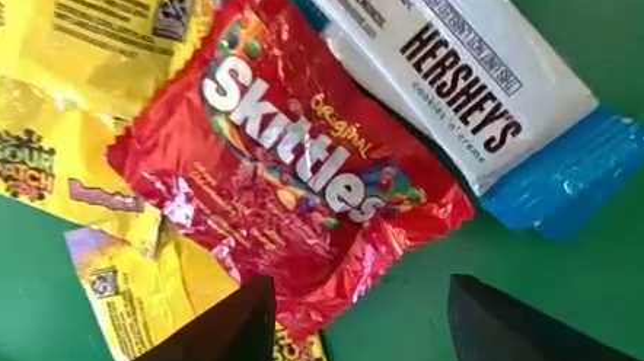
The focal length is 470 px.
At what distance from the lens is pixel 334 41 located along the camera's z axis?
0.363ft

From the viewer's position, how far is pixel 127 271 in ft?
0.500

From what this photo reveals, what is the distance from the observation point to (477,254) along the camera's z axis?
12.9 centimetres

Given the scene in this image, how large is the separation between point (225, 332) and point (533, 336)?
4.9 centimetres

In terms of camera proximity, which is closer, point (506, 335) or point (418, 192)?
point (506, 335)

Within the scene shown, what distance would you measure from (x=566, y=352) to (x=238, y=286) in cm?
9.9

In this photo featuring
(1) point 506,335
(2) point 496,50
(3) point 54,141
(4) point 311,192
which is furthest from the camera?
(3) point 54,141

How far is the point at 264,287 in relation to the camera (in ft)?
0.316

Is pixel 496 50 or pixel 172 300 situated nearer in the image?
pixel 496 50

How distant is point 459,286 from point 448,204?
0.023 meters

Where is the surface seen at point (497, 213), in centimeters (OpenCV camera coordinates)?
(4.0, 0.8, 10.8)

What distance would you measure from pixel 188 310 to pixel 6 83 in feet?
0.279

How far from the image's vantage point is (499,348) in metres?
0.079

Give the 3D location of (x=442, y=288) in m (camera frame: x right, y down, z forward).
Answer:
(0.035, 0.031, 0.133)

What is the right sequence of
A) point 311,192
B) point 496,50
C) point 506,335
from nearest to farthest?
point 506,335
point 496,50
point 311,192

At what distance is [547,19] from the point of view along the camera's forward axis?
11.2 cm

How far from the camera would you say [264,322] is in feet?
0.288

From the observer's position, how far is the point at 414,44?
0.339 feet

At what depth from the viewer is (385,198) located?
0.390 ft

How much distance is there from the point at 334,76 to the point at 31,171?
10.1 cm

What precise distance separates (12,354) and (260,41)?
0.173 metres

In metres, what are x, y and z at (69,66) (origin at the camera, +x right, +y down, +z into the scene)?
(-0.070, -0.031, 0.133)

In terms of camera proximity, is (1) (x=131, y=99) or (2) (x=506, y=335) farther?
(1) (x=131, y=99)
